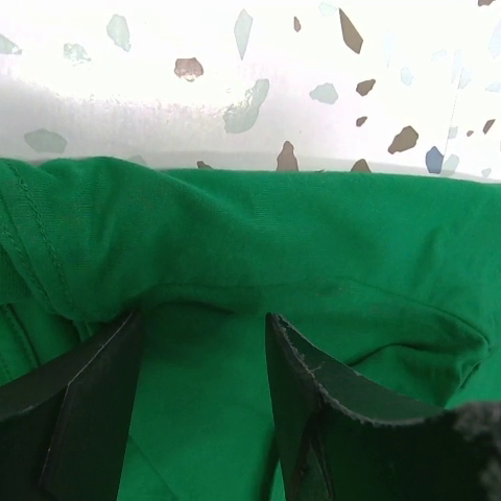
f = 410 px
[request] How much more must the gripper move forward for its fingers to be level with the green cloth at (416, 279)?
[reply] Roughly 0.04 metres
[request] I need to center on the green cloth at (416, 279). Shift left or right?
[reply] Right
